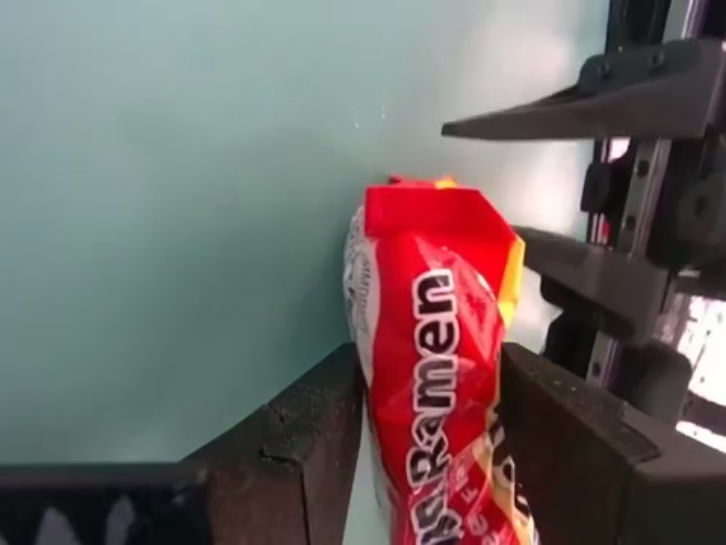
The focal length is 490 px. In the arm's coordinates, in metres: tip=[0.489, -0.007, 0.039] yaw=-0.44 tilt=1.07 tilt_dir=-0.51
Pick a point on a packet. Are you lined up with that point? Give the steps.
Packet: pixel (428, 305)
Going straight down, the gripper lands at: (289, 321)
Gap right in the image ≈ -0.013 m (measured in the arm's xy plane; from this camera angle, the point appears right of the landing spot)
Gap up in the image ≈ 0.021 m
Image right, in the arm's axes = (cos(yaw), sin(yaw)) = (cos(-0.44), sin(-0.44)) = (0.905, -0.426)
Image up, in the arm's axes = (-sin(yaw), cos(yaw)) = (0.426, 0.905)
Move = gap right × image right + gap up × image up = -0.013 × (0.905, -0.426) + 0.021 × (0.426, 0.905) = (-0.003, 0.025) m
New position = tip + move = (0.489, -0.007) + (-0.003, 0.025) = (0.486, 0.018) m
Length of the move = √((-0.003)² + 0.025²) = 0.025 m
Lined up (within 0.02 m)? 0.025 ≥ 0.02, so no
